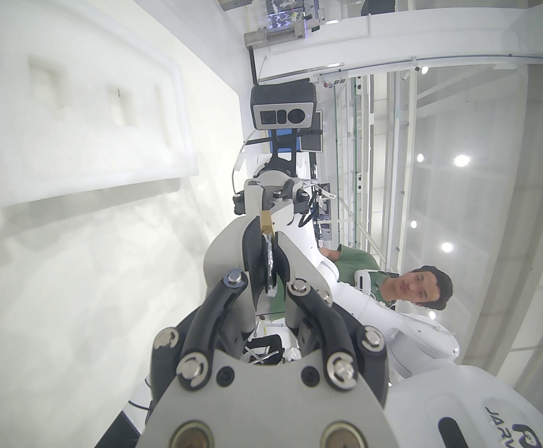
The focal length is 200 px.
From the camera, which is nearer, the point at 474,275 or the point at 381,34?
the point at 381,34

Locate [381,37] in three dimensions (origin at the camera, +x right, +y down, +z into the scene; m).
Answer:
(1.530, -2.654, 2.525)

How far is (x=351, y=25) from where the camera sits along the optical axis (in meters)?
2.560

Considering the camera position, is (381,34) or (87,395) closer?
(87,395)

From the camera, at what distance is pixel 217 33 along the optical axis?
2.031m

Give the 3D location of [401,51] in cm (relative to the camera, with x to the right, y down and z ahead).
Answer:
(180.2, -245.9, 251.9)

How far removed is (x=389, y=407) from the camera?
0.899ft

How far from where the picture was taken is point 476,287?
2918 millimetres

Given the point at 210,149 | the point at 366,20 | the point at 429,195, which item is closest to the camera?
the point at 210,149

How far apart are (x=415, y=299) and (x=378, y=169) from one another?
4.399 m

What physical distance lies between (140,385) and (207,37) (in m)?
2.642

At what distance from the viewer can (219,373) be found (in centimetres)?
6.0

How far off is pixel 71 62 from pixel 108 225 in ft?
0.619

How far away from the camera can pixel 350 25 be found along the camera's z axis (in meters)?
2.563

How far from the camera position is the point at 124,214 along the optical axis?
11.65 inches

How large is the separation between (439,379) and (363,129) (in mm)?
4960

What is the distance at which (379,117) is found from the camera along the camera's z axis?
4.139m
